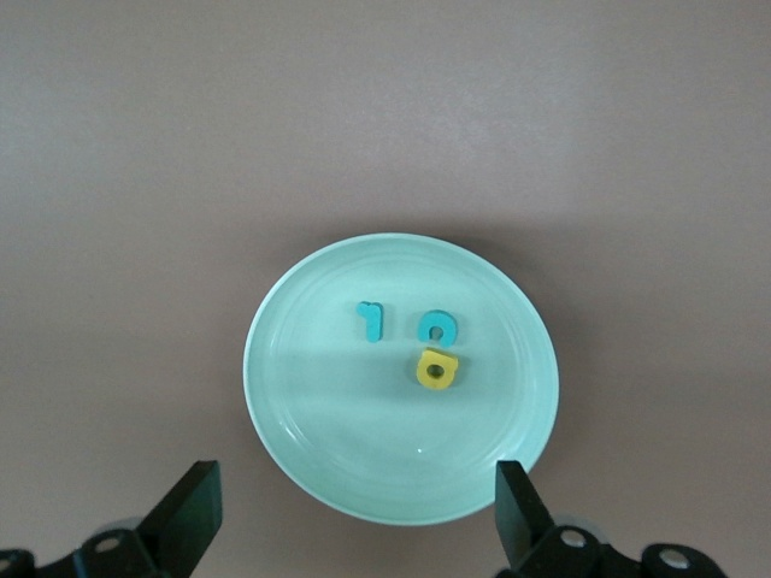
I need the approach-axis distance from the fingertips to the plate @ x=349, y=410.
Still 15.1 centimeters.
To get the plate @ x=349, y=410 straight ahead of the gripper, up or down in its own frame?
It's down.
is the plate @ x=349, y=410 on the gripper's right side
No.
